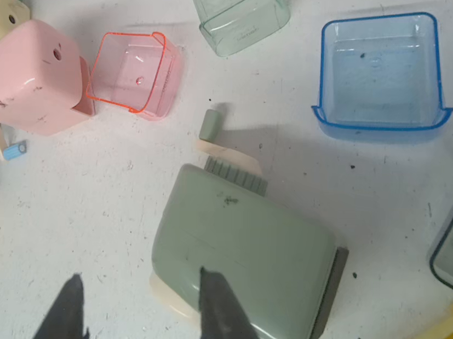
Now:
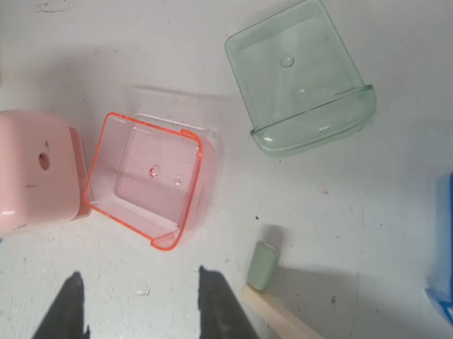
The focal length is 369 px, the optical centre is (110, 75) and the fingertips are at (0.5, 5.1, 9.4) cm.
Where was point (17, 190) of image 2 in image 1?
[37, 63]
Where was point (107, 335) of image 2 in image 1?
[100, 204]
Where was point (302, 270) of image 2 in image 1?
[240, 129]
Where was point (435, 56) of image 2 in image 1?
out of view
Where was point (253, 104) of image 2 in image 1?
[201, 7]
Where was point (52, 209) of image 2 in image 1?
[62, 86]
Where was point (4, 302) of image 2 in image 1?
[25, 195]
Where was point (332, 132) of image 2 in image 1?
[255, 22]
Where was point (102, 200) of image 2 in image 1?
[100, 95]
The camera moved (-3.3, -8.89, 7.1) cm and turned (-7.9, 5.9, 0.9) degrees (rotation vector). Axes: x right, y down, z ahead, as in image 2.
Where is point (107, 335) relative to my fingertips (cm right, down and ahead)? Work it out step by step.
Match in image 1: (100, 204)
Lens distortion: small
Without the rotation = (100, 204) rotated by (7.9, -5.9, -0.9) degrees = (64, 150)
Parallax in y = 150 - 335 = -185 px
Pixels from centre = 150 - 75 = 75 px
Depth = (focal length * move down - pixels from centre * move ahead) / parallax = (369 * (-8.89) - 75 * 7.1) / (-185) = (-3280.41 - 532.5) / (-185) = -3812.91 / (-185) = 20.6 cm
Right of the camera ~ -0.2 cm
Down from the camera ~ 13.6 cm
Offset = (right, down, depth) - fingertips = (-0.2, 13.6, 20.6) - (0.5, 5.1, 9.4) = (-0.7, 8.5, 11.2) cm
If I closed now, would that point be between the fingertips? no
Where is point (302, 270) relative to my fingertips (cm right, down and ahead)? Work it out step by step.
Match in image 1: (240, 129)
Lens distortion: small
Without the rotation = (240, 129) rotated by (7.9, -5.9, -0.9) degrees = (198, 75)
Parallax in y = 75 - 270 = -195 px
Pixels from centre = 75 - 75 = 0 px
Depth = (focal length * move down - pixels from centre * move ahead) / parallax = (369 * (-8.89) - 0 * 7.1) / (-195) = (-3280.41 - 0) / (-195) = -3280.41 / (-195) = 16.8 cm
Right of the camera ~ 8.7 cm
Down from the camera ~ 8.3 cm
Offset = (right, down, depth) - fingertips = (8.7, 8.3, 16.8) - (0.5, 5.1, 9.4) = (8.2, 3.2, 7.4) cm
If I closed now, would that point be between the fingertips? no
